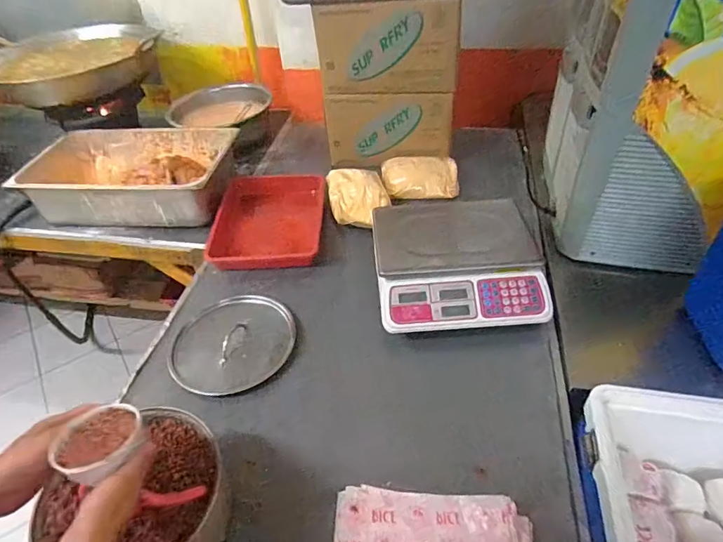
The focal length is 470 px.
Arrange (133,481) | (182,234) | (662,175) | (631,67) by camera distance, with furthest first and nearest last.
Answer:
(182,234)
(662,175)
(631,67)
(133,481)

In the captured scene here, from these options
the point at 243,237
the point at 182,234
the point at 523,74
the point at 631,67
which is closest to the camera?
the point at 631,67

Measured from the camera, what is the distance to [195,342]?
92.4cm

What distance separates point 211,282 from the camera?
106.9cm

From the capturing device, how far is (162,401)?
84.0 centimetres

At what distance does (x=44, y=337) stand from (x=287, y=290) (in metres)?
1.534

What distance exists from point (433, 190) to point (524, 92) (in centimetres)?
49.8

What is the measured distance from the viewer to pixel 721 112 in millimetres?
742

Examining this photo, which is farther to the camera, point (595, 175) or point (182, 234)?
point (182, 234)

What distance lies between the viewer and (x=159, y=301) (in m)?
1.813

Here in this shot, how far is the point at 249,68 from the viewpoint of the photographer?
181.3cm

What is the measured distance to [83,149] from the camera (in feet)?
4.589

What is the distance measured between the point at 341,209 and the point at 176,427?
67.4 cm

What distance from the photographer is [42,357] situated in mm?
1911

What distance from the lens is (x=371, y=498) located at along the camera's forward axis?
0.701m

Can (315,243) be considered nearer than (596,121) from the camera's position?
No

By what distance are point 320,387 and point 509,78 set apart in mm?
1146

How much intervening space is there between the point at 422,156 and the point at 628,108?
60.3cm

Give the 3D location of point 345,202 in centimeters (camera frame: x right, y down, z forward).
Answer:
(-4.2, -17.8, 120.9)

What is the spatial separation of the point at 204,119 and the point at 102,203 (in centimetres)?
50.7

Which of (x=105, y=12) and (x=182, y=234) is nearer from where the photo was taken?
(x=182, y=234)

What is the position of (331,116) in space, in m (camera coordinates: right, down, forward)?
(-0.084, -0.438, 1.321)

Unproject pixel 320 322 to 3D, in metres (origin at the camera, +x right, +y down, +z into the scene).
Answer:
(-0.083, 0.106, 0.951)
